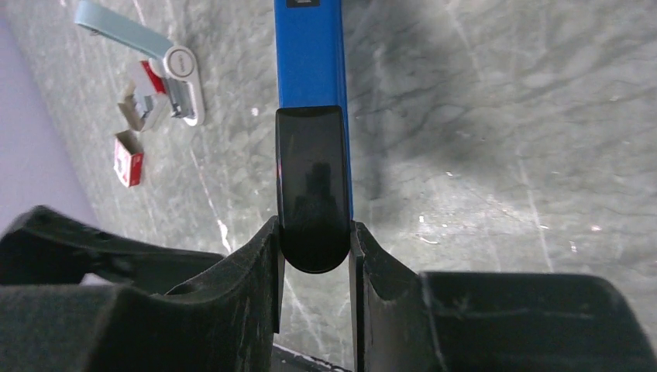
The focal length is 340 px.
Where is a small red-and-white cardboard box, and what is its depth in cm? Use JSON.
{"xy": [128, 151], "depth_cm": 40.2}
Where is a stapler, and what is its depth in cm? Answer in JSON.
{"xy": [172, 58], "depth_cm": 25.6}
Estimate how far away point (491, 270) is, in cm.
16.9
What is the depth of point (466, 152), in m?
0.157
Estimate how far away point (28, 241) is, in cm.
19.3
